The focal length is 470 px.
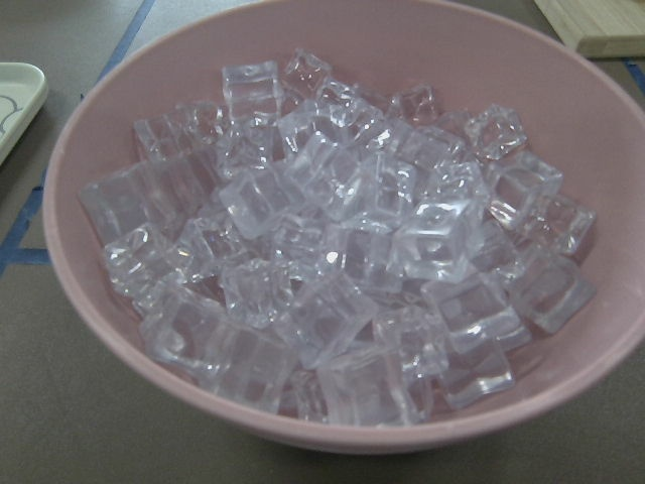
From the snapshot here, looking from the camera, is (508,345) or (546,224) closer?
(508,345)

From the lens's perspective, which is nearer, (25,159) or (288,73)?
(288,73)

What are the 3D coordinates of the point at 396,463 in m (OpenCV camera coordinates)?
(0.029, 0.085, 0.183)

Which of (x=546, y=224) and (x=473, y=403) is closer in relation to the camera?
(x=473, y=403)

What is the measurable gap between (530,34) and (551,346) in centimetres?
13.0

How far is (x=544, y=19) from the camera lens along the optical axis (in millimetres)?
397

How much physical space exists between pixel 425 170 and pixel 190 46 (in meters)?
0.114

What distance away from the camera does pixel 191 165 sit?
188 mm

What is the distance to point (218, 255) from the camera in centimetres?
17.0

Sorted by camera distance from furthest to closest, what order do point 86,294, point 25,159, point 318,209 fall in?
point 25,159 > point 318,209 > point 86,294

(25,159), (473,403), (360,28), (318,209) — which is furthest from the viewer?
(25,159)

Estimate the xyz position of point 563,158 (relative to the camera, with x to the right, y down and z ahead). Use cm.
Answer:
(10.2, -3.6, 19.8)

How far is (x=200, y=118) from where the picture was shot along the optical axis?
208mm

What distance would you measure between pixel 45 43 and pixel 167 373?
38.4 cm

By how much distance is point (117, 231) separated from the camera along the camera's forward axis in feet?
0.517

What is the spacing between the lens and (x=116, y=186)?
0.159 m

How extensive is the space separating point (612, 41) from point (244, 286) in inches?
13.97

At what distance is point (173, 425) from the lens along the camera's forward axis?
0.192 metres

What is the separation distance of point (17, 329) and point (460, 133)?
226 millimetres

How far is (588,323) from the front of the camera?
0.496 ft

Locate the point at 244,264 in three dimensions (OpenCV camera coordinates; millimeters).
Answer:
(-28, 7, 167)

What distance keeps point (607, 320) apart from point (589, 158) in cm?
7.5

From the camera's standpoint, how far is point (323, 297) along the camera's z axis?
0.155 meters
